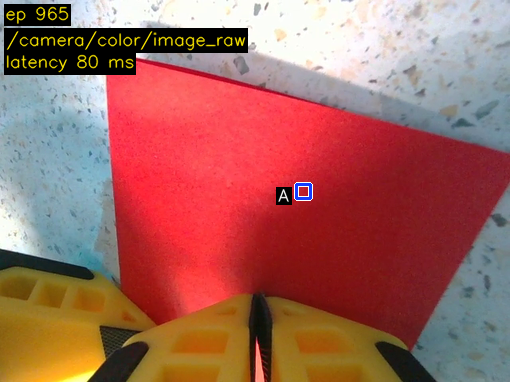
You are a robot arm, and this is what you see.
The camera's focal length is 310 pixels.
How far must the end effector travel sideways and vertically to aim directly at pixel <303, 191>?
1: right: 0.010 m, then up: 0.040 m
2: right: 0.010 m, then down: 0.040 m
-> 1
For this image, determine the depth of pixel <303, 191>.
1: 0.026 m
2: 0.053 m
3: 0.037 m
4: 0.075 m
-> 4
